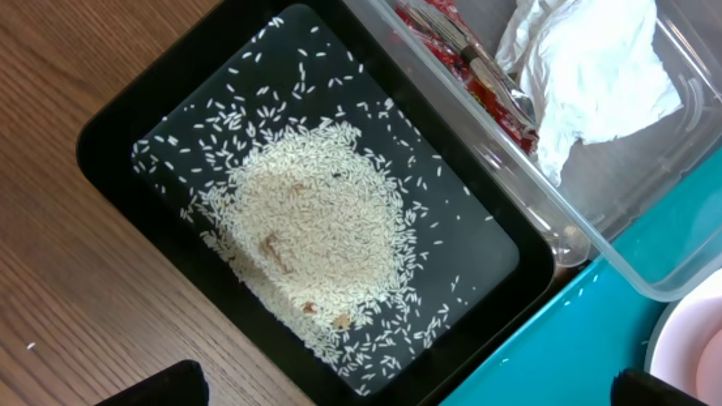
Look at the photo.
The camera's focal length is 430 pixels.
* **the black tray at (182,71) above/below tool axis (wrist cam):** Up by 4.8 centimeters.
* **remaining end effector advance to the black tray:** 22.2 centimeters.
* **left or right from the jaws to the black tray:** Left.
